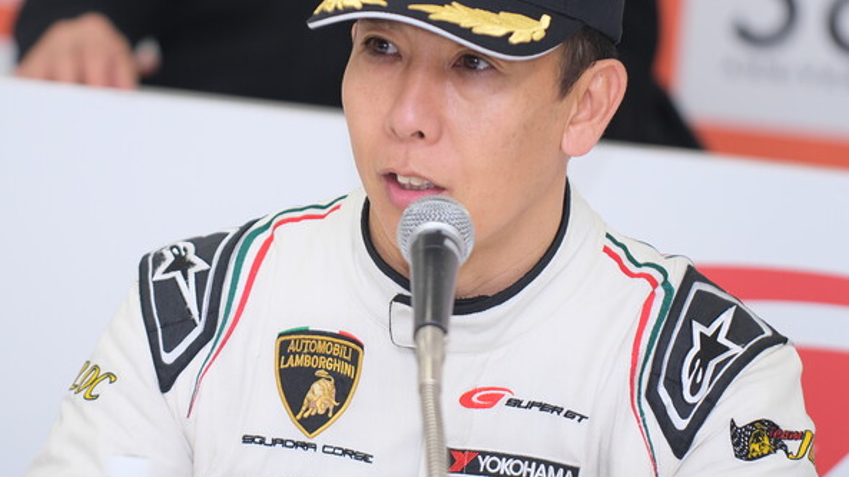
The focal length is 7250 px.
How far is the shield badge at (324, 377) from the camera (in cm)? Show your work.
Endpoints: (313, 329), (313, 437)
Physical size ≈ 7.3 cm
Size in pixels = 437 − 329 = 108 px
Distance from the camera = focal length × physical size ÷ size in pixels = 7250 × 7.3 ÷ 108 = 490.0 cm
